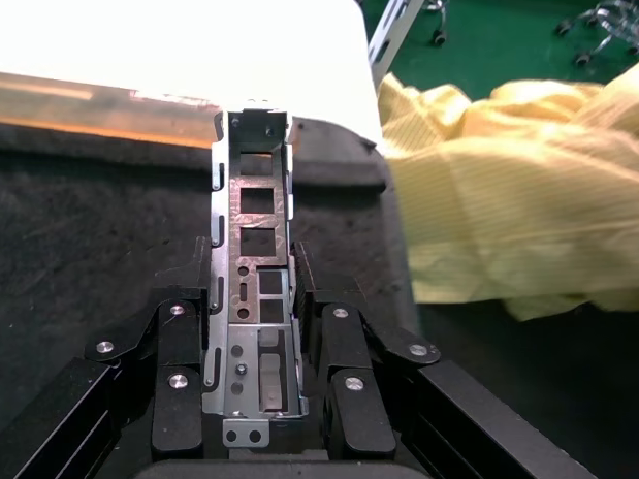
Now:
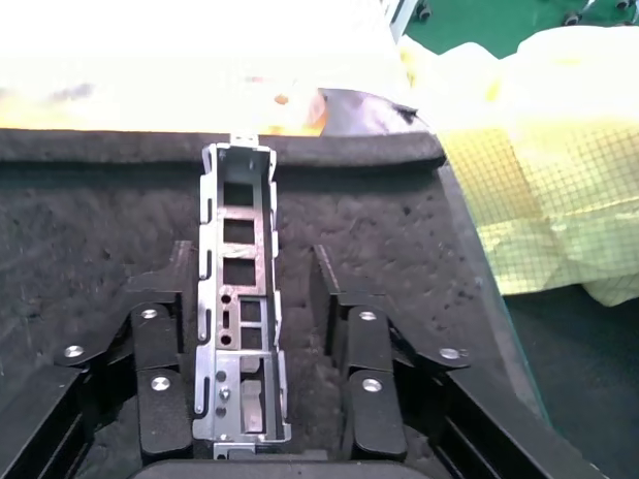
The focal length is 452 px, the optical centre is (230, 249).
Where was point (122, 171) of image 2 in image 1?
[132, 170]
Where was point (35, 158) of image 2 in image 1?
[68, 153]
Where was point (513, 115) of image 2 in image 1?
[458, 155]
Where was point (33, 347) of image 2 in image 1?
[55, 292]
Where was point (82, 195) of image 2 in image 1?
[100, 185]
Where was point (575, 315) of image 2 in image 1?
[495, 325]
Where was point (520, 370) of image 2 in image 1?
hidden
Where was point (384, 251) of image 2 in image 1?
[326, 252]
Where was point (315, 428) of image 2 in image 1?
hidden
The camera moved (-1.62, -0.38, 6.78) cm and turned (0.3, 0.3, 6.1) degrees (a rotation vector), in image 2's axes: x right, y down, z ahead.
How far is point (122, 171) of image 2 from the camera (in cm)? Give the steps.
Match in image 1: (132, 170)
Lens distortion: small
With the camera's turn undone = (132, 170) rotated by (-0.3, -0.3, -6.1) degrees = (122, 183)
Parallax in y = 183 - 171 = 12 px
Pixels from centre = 183 - 249 = -66 px
Depth = (focal length * move down - pixels from centre * move ahead) / parallax = (452 * (-0.38) - (-66) * 6.78) / 12 = (-171.76 - (-447.48)) / 12 = 275.72 / 12 = 23.0 cm
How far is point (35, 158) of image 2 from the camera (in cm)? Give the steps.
Match in image 1: (68, 153)
Lens distortion: small
With the camera's turn undone = (68, 153) rotated by (-0.3, -0.3, -6.1) degrees = (56, 173)
Parallax in x = 56 - 35 = 21 px
Pixels from centre = 56 - 230 = -174 px
Depth = (focal length * move right - pixels from centre * move ahead) / parallax = (452 * (-1.62) - (-174) * 6.78) / 21 = (-732.24 - (-1179.72)) / 21 = 447.48 / 21 = 21.3 cm
